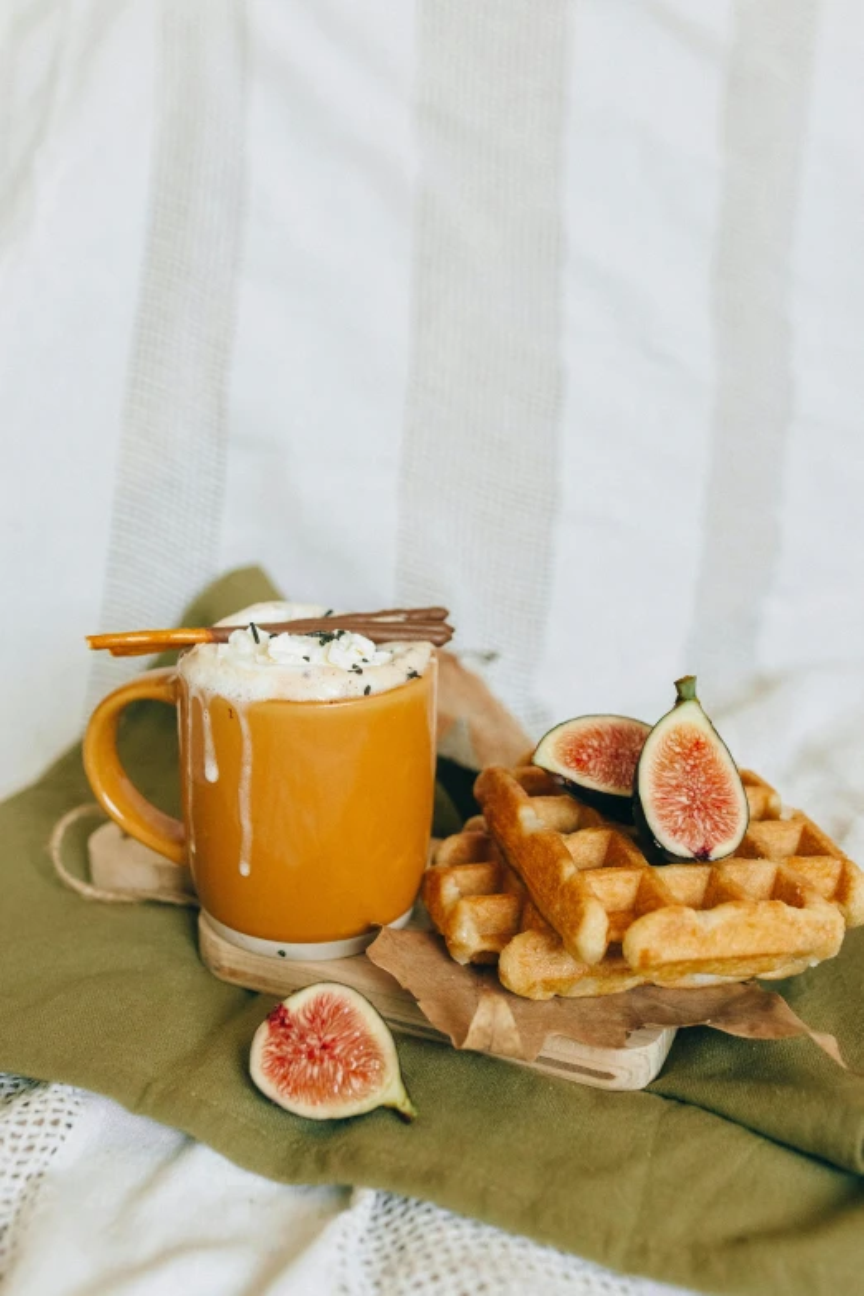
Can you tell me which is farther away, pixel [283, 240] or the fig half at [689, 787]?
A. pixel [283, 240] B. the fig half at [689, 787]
A
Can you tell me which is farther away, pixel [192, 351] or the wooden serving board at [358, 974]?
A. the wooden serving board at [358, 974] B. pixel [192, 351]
B
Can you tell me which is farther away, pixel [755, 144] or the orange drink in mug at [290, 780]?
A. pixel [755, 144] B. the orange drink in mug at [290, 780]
A
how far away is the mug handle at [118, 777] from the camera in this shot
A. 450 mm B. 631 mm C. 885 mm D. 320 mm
B
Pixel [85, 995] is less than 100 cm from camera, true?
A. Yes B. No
A
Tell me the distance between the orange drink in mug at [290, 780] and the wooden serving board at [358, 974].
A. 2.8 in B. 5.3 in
A
